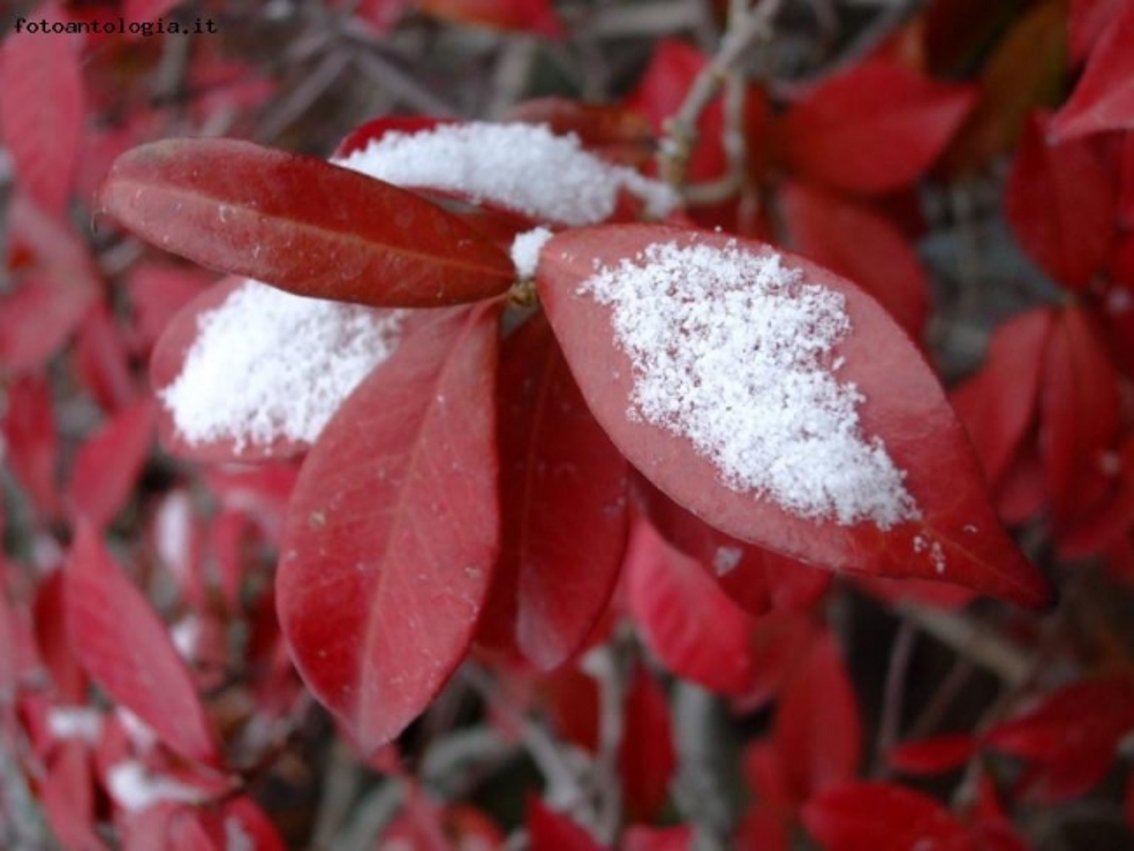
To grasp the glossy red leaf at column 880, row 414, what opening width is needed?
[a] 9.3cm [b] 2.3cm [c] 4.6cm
b

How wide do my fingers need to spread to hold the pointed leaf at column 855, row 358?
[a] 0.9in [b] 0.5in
a

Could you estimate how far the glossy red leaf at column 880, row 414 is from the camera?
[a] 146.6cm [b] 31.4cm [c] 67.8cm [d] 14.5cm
d

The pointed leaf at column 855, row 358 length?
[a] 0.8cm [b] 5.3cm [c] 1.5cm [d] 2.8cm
b

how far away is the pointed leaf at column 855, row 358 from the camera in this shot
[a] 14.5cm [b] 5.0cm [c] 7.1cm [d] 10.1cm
a

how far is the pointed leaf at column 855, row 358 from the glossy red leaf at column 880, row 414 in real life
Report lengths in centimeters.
0.5cm.

